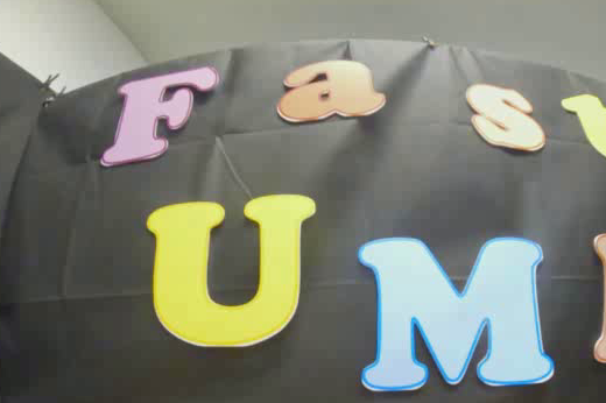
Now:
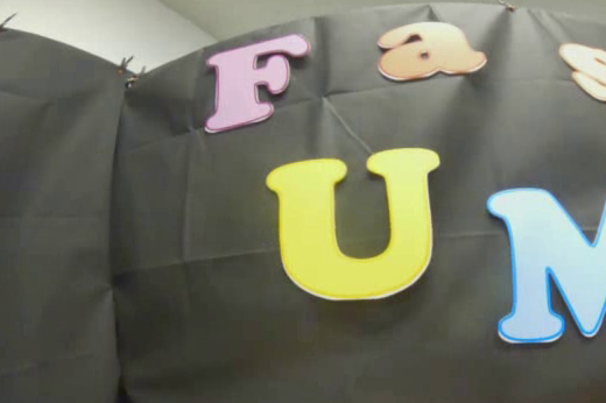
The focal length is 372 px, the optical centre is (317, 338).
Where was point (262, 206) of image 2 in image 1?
[141, 247]
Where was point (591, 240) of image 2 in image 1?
[460, 290]
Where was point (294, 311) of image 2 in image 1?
[168, 353]
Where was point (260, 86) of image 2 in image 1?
[161, 121]
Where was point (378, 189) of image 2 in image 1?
[252, 235]
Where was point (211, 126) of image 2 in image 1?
[106, 159]
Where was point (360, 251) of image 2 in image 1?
[230, 298]
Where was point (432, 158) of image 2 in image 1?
[309, 206]
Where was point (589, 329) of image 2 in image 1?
[453, 376]
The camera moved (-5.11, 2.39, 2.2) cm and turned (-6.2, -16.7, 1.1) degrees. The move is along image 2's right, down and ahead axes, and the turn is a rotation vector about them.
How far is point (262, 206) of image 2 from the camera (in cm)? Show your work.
Same point in image 1: (141, 247)
Lens distortion: too large to triangulate
Depth ≈ 79.4 cm
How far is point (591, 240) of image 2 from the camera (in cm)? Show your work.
Same point in image 1: (460, 290)
Lens distortion: too large to triangulate
Depth ≈ 57.9 cm
